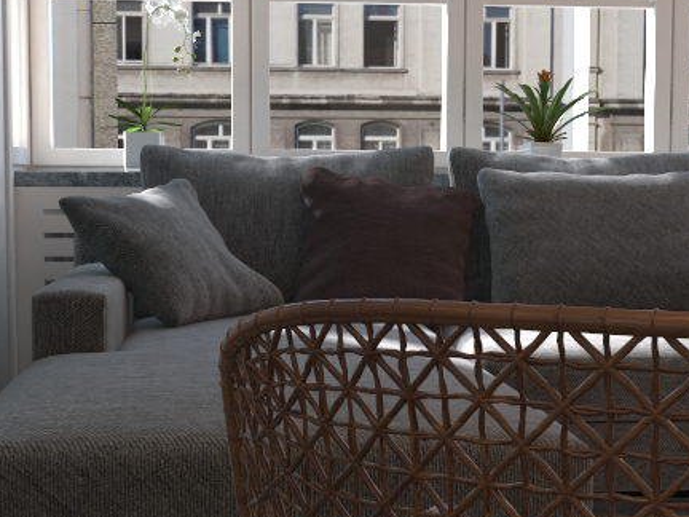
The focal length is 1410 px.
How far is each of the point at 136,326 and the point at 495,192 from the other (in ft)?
3.40

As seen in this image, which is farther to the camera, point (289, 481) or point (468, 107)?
point (468, 107)

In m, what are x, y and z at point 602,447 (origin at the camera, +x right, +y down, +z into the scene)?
(0.16, 0.11, 0.85)

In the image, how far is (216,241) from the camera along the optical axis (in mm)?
3637

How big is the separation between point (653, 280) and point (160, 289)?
131 cm

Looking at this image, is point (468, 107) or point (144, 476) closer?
point (144, 476)

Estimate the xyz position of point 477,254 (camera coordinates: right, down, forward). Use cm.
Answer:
(37, -1, 389)

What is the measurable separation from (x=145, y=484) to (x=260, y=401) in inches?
41.5

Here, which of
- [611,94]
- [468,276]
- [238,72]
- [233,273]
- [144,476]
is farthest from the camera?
[611,94]

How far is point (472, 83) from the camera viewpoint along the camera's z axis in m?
4.56

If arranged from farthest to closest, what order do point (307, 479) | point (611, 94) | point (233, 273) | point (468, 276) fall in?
point (611, 94) → point (468, 276) → point (233, 273) → point (307, 479)

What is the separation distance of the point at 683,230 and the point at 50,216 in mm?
1816

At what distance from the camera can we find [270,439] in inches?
40.4

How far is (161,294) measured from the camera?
11.0 ft

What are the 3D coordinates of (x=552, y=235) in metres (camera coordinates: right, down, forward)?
(0.56, -0.06, 3.76)

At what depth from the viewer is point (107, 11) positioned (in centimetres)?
6029

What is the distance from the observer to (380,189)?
3.82 m

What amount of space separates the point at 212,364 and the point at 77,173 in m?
1.66

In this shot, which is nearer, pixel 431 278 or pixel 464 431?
pixel 464 431

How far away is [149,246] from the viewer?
135 inches

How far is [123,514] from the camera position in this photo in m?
2.03

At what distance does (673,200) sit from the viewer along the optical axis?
3.85m

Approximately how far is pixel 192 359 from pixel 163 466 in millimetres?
706
